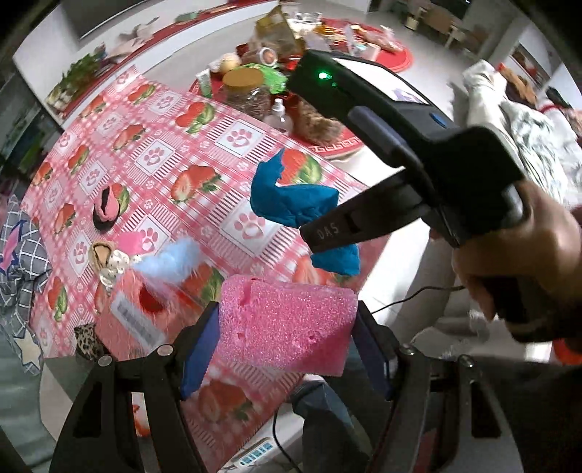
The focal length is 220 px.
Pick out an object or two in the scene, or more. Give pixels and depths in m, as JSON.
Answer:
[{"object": "pink sponge", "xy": [287, 324], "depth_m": 0.107}]

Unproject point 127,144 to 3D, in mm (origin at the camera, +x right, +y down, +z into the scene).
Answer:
(-356, -231, 367)

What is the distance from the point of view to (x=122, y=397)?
52 millimetres

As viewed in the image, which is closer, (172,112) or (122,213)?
(122,213)

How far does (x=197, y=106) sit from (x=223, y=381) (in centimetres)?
52.7

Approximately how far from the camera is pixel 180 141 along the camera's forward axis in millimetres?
372

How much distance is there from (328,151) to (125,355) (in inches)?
25.75

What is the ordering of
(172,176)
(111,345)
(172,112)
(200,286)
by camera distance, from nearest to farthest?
(111,345) < (200,286) < (172,176) < (172,112)

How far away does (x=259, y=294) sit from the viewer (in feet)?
0.361

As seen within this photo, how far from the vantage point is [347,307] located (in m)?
0.104

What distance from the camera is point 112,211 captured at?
28.9 centimetres

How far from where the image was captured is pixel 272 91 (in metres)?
0.549

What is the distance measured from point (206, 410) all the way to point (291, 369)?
26.3 centimetres

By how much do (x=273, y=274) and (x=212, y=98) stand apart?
66.0cm

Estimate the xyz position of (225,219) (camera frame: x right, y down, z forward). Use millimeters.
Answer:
(-93, -43, 335)

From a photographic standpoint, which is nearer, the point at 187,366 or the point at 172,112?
the point at 187,366

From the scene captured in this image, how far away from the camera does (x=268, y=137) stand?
0.377 m

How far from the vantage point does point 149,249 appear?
31.5 centimetres
